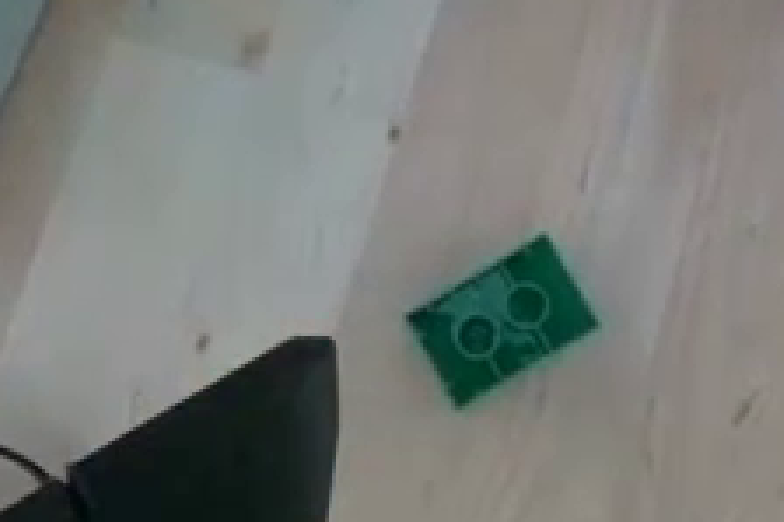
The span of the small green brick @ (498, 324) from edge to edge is 3 centimeters.
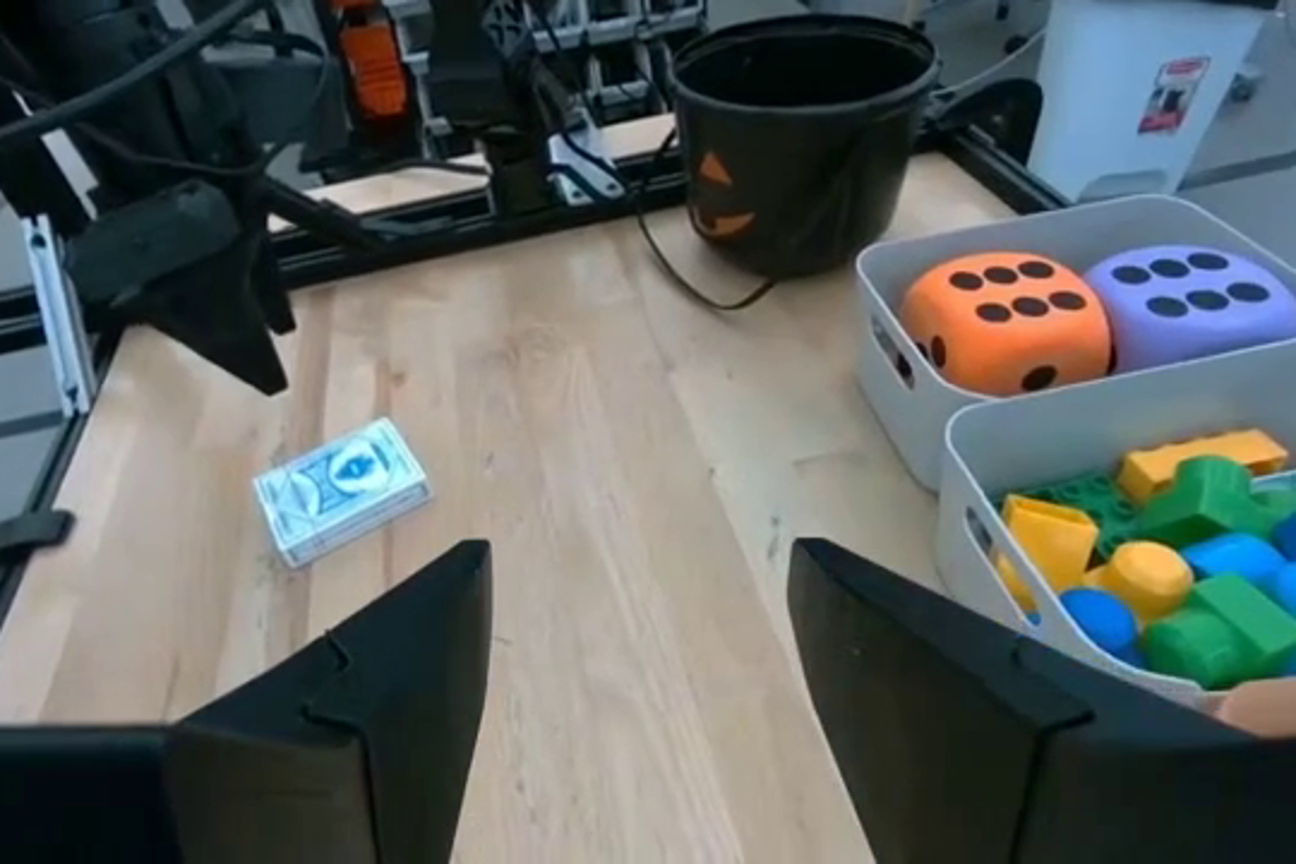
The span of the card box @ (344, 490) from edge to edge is 9 centimeters.
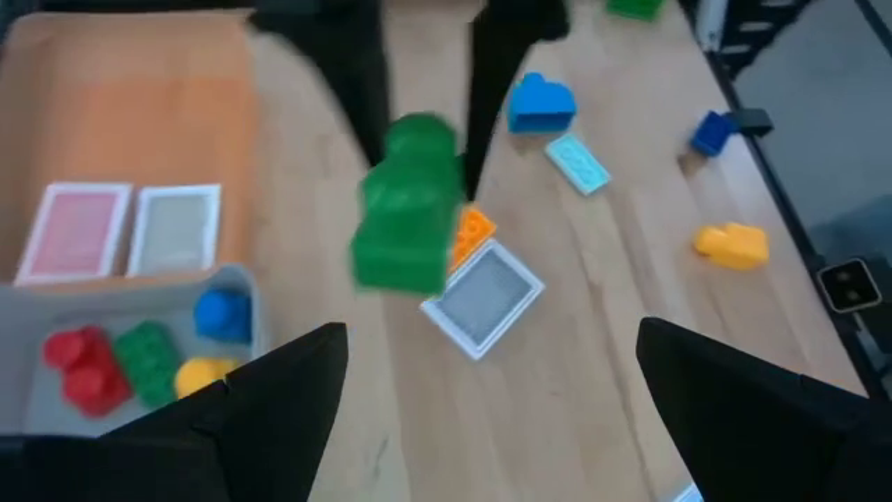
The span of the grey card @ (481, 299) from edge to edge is 6 centimeters.
